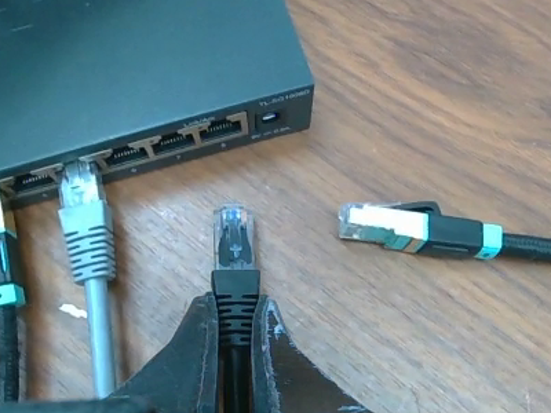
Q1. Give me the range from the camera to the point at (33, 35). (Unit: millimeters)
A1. 160

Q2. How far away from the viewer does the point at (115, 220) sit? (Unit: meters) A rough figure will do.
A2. 0.17

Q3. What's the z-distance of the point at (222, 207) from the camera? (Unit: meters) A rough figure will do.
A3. 0.17

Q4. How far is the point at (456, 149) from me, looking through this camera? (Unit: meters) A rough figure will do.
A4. 0.17

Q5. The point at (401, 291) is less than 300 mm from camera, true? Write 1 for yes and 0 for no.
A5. 1

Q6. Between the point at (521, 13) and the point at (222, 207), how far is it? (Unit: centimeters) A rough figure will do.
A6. 12

